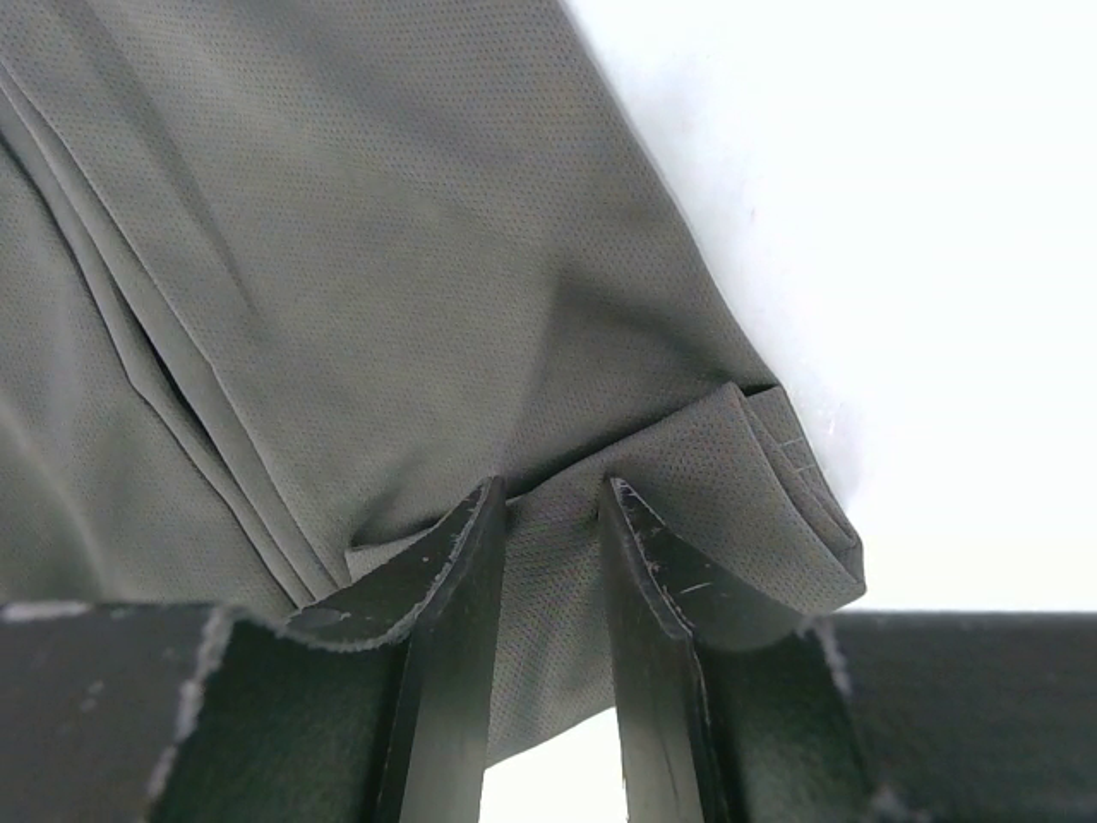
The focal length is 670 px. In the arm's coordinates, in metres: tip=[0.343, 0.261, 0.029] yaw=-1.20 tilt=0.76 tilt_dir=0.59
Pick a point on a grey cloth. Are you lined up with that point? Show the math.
Grey cloth: pixel (345, 261)
Where the gripper would land if it went straight down: (555, 486)
Gap right in the picture ≈ -0.050 m
Gap up in the picture ≈ 0.052 m
Picture right, in the arm's axes = (cos(yaw), sin(yaw)) = (cos(-1.20), sin(-1.20)) = (0.362, -0.932)
Picture up, in the arm's axes = (-sin(yaw), cos(yaw)) = (0.932, 0.362)
Move = gap right × picture right + gap up × picture up = -0.050 × (0.362, -0.932) + 0.052 × (0.932, 0.362) = (0.030, 0.065) m
New position = tip + move = (0.343, 0.261) + (0.030, 0.065) = (0.373, 0.326) m
Length of the move = √(0.030² + 0.065²) = 0.072 m
Lined up (within 0.02 m)? 0.072 ≥ 0.02, so no
